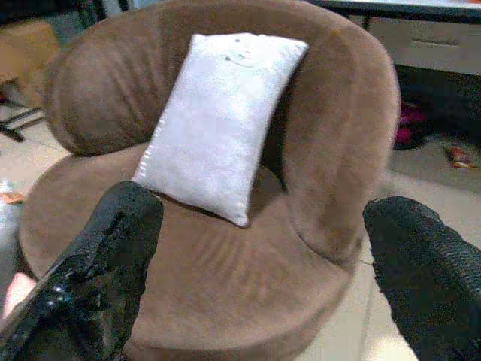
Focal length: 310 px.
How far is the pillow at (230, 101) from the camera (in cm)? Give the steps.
True span ≈ 38.6 cm
Endpoints: (188, 204), (258, 35)
Span in pixels = √((258 - 188)² + (204 - 35)²) = 183 px
Depth = focal length · true span / span in pixels = 310 · 38.6 / 183 = 65.4 cm
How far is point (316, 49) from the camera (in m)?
0.64
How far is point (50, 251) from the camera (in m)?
0.60
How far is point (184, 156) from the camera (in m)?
0.60
